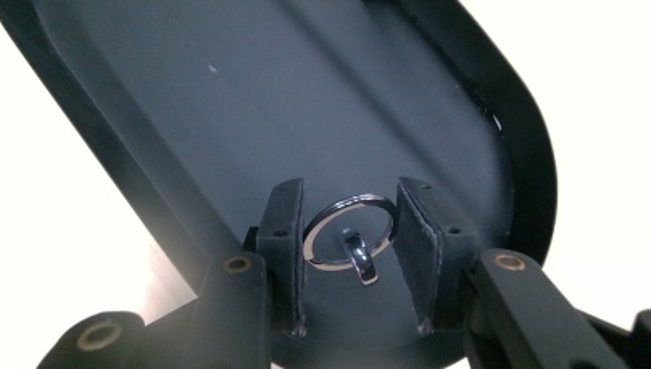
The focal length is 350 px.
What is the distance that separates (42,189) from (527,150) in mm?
225

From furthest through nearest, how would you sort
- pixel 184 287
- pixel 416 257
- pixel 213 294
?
1. pixel 184 287
2. pixel 416 257
3. pixel 213 294

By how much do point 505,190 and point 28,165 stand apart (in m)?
0.229

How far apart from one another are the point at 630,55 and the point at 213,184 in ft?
0.715

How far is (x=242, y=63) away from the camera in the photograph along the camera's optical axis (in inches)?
6.75

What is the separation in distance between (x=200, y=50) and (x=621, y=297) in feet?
0.770

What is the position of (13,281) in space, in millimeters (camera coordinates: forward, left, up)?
(159, 145, -45)

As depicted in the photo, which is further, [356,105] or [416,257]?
[356,105]

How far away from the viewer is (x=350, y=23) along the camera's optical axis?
17.4cm

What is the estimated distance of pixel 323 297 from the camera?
16.2 centimetres

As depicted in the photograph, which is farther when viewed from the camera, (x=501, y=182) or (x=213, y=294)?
(x=501, y=182)

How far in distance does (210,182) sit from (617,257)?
199 millimetres

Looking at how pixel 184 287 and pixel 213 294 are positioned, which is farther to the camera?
pixel 184 287

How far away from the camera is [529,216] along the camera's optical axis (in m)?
0.153

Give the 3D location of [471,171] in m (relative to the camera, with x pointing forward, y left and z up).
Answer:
(0.168, -0.070, 0.006)

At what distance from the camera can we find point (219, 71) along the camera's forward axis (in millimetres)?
171

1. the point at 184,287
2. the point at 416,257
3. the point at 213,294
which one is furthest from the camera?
the point at 184,287

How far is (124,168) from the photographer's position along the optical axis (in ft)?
0.519

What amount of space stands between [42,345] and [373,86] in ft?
0.642

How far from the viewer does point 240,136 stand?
0.552 ft

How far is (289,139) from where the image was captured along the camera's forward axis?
0.553 feet

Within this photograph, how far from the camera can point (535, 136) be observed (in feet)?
0.477

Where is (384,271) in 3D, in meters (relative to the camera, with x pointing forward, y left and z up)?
(0.163, -0.027, -0.041)
